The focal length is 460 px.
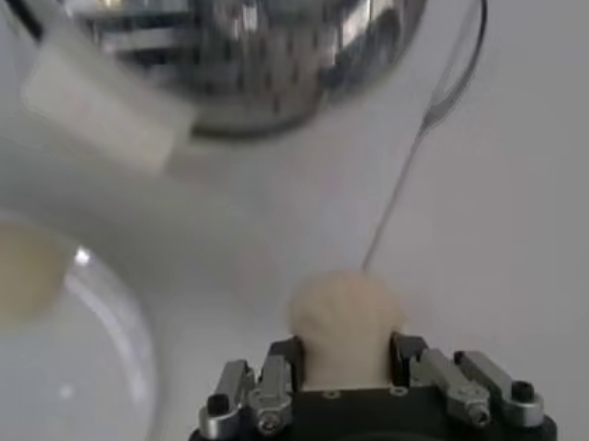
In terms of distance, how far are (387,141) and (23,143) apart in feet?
1.336

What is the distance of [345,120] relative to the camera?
580mm

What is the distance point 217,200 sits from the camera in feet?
1.645

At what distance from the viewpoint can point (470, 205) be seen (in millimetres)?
655

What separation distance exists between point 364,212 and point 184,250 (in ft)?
0.762

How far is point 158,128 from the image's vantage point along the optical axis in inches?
11.14

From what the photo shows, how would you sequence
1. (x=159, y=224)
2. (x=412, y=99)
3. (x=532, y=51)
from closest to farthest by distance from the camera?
1. (x=159, y=224)
2. (x=412, y=99)
3. (x=532, y=51)

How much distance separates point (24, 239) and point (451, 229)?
509 millimetres

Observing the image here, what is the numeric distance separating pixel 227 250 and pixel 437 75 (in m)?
0.379

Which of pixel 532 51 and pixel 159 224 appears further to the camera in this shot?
pixel 532 51

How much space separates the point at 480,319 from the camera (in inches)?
26.29

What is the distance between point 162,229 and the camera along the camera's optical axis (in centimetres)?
47.4

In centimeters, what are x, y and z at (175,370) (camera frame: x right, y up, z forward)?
(-12.1, -15.2, 47.2)

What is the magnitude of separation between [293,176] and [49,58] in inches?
12.43

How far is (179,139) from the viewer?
0.289 metres

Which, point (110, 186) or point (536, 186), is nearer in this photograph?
point (110, 186)

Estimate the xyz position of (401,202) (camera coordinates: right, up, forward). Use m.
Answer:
(0.141, 0.023, 0.605)

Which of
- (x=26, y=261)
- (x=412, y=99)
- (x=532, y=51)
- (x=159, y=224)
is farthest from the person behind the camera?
(x=532, y=51)

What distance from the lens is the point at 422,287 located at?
0.616 meters

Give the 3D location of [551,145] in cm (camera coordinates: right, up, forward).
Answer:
(42.0, 12.3, 73.3)

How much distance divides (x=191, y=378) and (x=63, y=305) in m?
0.145

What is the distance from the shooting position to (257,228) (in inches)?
20.56

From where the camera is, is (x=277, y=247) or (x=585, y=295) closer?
(x=277, y=247)
